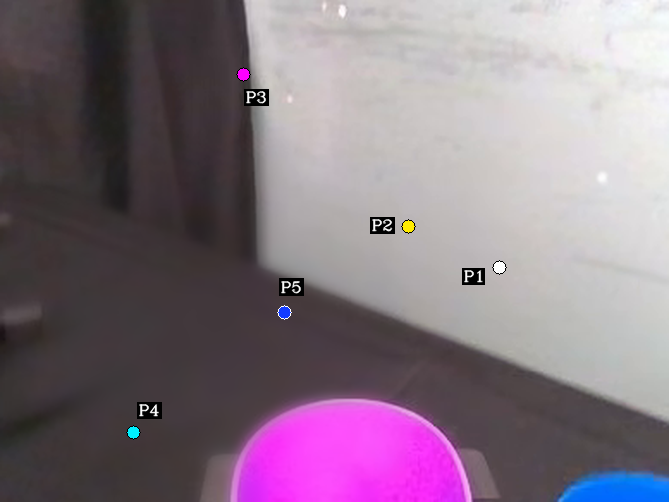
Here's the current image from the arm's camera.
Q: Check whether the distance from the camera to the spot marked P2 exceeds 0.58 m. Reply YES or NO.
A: YES
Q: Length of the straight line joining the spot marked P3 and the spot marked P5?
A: About 0.43 m apart.
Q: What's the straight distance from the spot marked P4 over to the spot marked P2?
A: I'd say 0.51 m.
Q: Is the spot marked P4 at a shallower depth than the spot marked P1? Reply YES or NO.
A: YES
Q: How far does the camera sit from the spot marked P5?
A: 0.52 m or so.
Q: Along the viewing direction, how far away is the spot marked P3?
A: Somewhere near 0.85 m.
